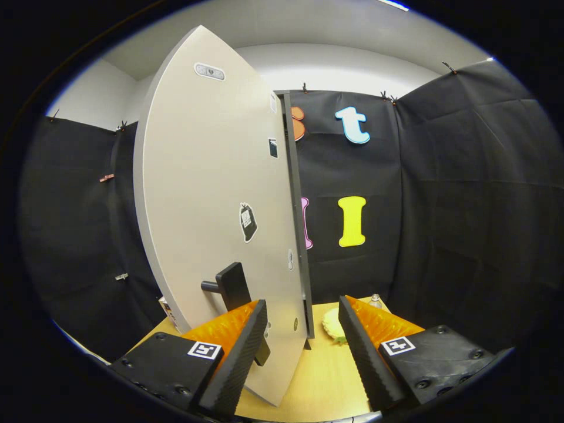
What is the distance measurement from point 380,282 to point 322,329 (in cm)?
55.9

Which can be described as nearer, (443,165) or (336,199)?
(443,165)

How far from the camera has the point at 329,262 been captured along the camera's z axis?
984mm

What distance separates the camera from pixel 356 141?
0.904 metres

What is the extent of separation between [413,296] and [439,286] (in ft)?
0.711

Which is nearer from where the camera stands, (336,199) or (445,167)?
(445,167)

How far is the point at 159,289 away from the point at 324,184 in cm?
121.6

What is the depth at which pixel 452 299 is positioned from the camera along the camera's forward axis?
0.520 m

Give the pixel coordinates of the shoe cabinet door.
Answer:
(218, 200)

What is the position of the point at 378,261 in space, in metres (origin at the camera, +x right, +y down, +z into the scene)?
(0.544, 0.327, 0.966)

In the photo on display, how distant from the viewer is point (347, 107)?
34.86 inches

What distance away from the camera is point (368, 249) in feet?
3.163

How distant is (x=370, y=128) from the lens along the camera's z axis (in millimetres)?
892

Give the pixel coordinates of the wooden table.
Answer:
(324, 376)

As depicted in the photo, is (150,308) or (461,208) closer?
(461,208)

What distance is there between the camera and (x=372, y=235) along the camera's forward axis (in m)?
0.955

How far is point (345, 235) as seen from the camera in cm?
96.4

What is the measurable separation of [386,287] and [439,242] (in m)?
0.496

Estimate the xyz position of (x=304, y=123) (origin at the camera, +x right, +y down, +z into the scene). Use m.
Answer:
(0.109, -0.533, 0.915)
